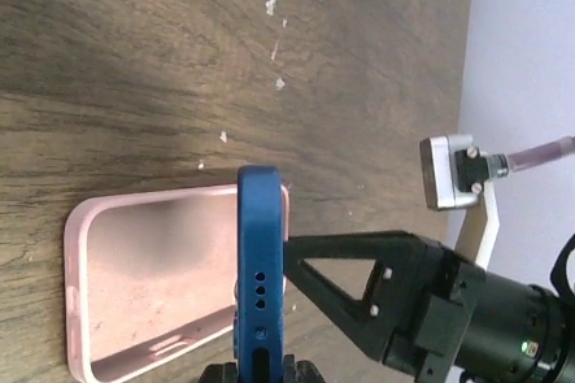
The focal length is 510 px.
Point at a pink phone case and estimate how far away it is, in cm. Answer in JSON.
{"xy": [149, 257], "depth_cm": 23.1}
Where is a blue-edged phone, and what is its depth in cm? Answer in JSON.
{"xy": [258, 329], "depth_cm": 8.6}
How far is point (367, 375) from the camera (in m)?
0.506
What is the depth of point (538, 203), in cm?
70.5
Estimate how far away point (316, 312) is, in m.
0.386
